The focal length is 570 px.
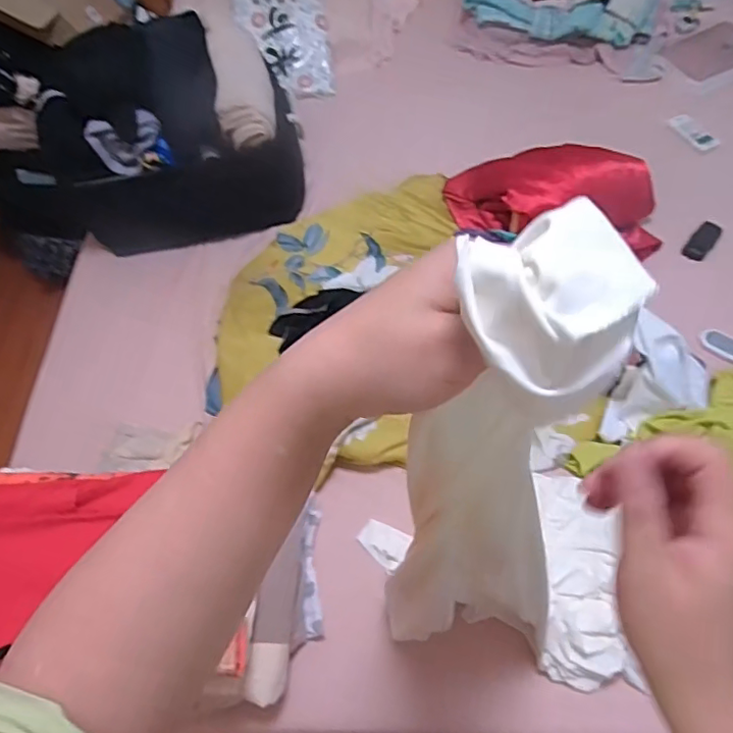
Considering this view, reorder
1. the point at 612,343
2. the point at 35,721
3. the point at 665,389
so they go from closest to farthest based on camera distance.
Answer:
1. the point at 612,343
2. the point at 35,721
3. the point at 665,389

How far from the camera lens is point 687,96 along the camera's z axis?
1404mm

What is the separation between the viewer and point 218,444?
26.2 cm

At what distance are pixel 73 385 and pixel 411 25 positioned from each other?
130.9 cm

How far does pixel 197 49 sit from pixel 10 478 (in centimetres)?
87.7

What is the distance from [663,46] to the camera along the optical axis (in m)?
1.558

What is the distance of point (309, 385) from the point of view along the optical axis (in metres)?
0.251

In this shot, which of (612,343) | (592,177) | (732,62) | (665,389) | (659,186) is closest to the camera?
(612,343)

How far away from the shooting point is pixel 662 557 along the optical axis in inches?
10.69

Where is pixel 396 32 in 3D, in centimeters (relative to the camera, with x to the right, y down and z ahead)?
(8.3, -91.9, 163.4)

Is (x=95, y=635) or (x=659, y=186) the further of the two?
(x=659, y=186)

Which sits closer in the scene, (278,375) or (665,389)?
(278,375)

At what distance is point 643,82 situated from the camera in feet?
4.821

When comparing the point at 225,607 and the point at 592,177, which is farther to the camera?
the point at 592,177

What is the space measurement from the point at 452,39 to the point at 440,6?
14.4cm

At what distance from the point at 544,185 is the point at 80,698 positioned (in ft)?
3.634

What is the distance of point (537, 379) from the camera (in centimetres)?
20.4

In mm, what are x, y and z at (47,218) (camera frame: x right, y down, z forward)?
(-986, -454, 1821)

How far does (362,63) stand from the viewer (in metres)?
1.572

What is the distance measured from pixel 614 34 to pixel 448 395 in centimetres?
166.7

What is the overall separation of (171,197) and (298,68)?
54.7 cm

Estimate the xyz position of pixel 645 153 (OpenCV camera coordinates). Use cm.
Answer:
(65.4, -49.6, 135.6)

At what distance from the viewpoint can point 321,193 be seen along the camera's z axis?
1424 millimetres
